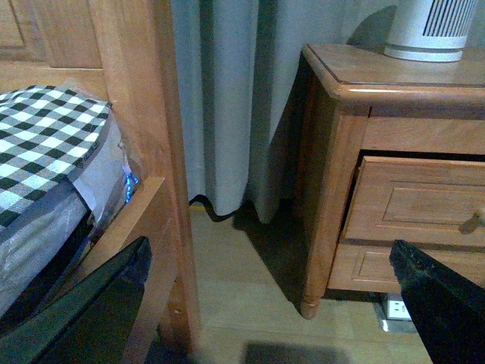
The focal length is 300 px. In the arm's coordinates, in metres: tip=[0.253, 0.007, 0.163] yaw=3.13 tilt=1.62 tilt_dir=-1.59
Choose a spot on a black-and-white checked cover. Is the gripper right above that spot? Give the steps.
Black-and-white checked cover: pixel (45, 143)
Going straight down, the gripper lands: below the image
Error right in the image ≈ -0.165 m
Error up in the image ≈ 0.148 m
Image right, in the arm's axes = (cos(yaw), sin(yaw)) = (cos(3.13), sin(3.13)) = (-1.000, 0.012)
Image up, in the arm's axes = (-sin(yaw), cos(yaw)) = (-0.012, -1.000)
Move = error right * image right + error up * image up = -0.165 * (-1.000, 0.012) + 0.148 * (-0.012, -1.000) = (0.163, -0.150) m
New position = tip + move = (0.253, 0.007) + (0.163, -0.150) = (0.416, -0.143) m
Length of the move = sqrt(0.163^2 + (-0.150)^2) = 0.222 m
Lined up (within 0.02 m)? 0.222 >= 0.02, so no
